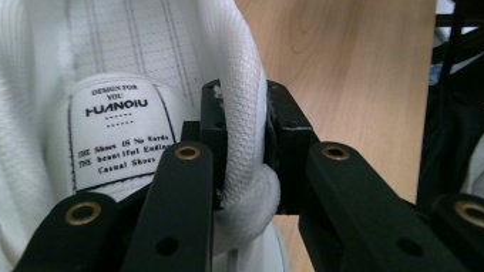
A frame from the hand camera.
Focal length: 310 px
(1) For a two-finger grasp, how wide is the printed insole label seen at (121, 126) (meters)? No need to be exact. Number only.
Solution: 0.04
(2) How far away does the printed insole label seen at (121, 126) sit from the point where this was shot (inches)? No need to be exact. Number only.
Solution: 4
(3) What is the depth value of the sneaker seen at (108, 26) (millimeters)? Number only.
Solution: 144
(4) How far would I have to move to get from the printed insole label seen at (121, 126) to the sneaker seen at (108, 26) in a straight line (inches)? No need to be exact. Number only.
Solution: 2
